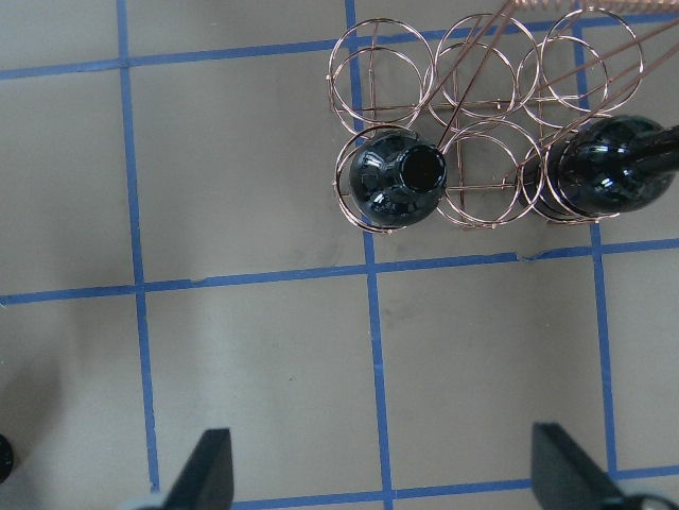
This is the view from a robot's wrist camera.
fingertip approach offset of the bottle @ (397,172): 12 cm
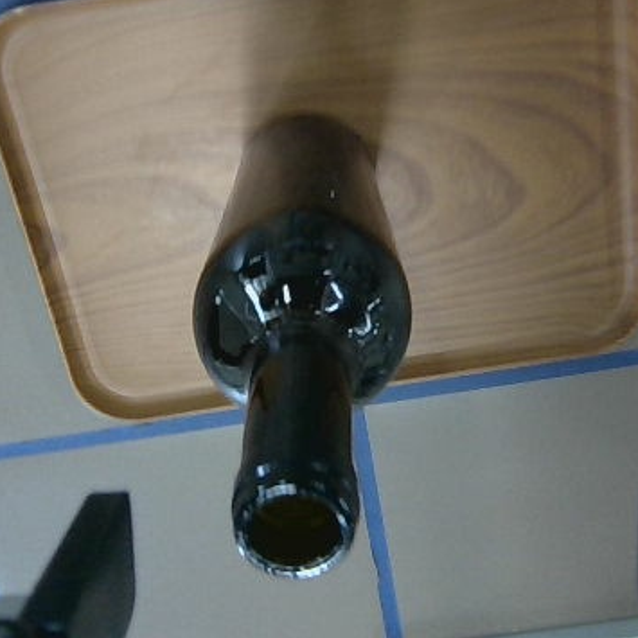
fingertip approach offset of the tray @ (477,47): 25 cm
